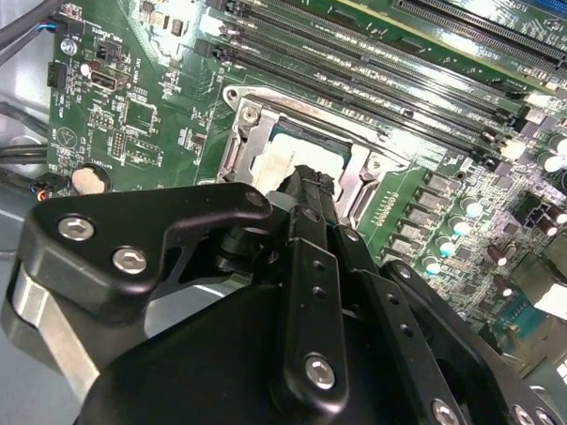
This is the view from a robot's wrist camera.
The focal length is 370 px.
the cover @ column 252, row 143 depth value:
19.3 cm
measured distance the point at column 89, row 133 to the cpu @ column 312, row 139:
12.6 cm
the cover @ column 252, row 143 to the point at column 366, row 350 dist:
13.3 cm
